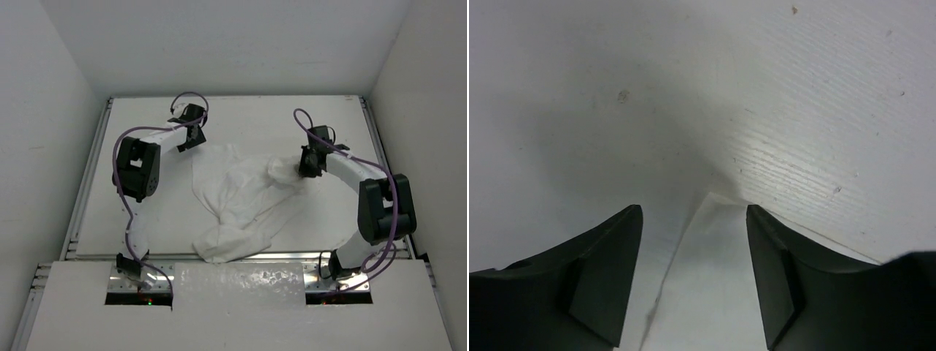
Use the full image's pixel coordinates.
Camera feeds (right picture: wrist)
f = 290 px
Please tell me the depth of the shirt at (x=710, y=292) as seen from the camera. (in cm)

18.2

How far left/right must the TCP travel to sit in line with the shirt at (x=710, y=292), in cm? Use signs: + is right.

0.9

